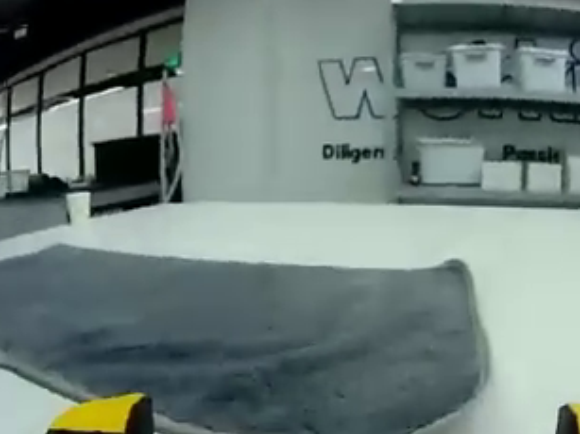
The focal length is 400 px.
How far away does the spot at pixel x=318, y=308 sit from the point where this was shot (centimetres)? 36.2 centimetres
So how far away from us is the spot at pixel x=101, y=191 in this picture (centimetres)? 271.8 centimetres
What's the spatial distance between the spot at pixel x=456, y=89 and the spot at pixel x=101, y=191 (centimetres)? 245.8 centimetres
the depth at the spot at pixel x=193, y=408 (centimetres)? 21.5 centimetres
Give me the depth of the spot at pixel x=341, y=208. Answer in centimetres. 111.2 centimetres
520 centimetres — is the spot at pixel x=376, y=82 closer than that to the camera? yes
